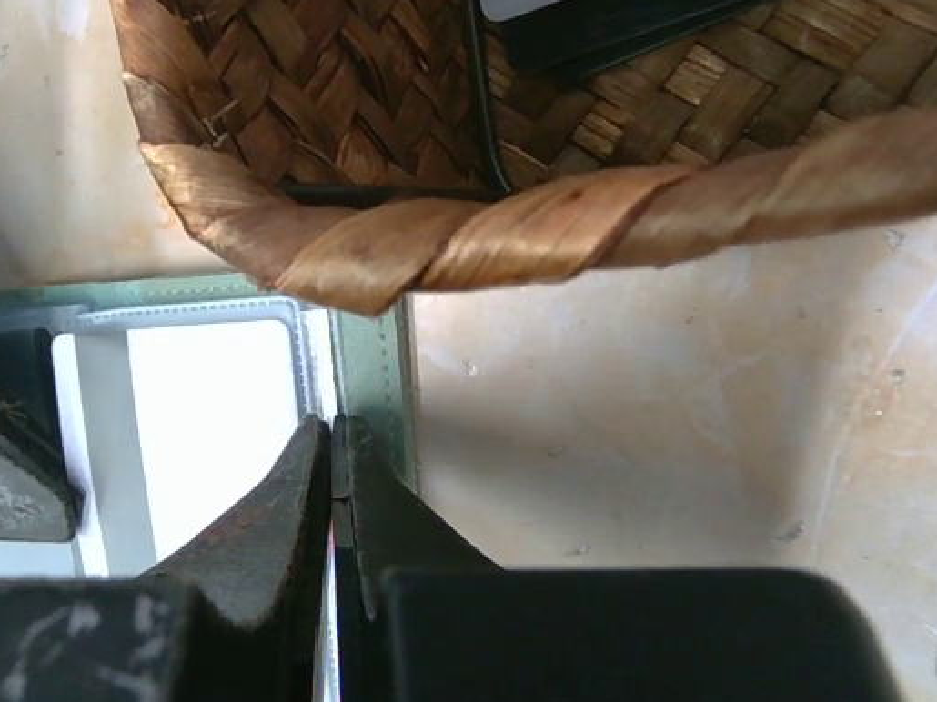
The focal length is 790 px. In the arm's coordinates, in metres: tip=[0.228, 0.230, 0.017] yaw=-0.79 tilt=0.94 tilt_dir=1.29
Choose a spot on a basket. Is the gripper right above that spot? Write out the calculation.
Basket: at (928, 84)
Going straight down, the gripper lands at: (359, 423)
Offset right in the image ≈ 0.088 m
Offset up in the image ≈ 0.055 m
Image right, in the arm's axes = (cos(yaw), sin(yaw)) = (cos(-0.79), sin(-0.79)) = (0.704, -0.710)
Image up, in the arm's axes = (-sin(yaw), cos(yaw)) = (0.710, 0.704)
Move = offset right * image right + offset up * image up = 0.088 * (0.704, -0.710) + 0.055 * (0.710, 0.704) = (0.101, -0.024) m
Target = tip + move = (0.228, 0.230) + (0.101, -0.024) = (0.329, 0.206) m
Length of the move = sqrt(0.101^2 + (-0.024)^2) = 0.104 m
Lined up (within 0.02 m)? 0.104 >= 0.02, so no
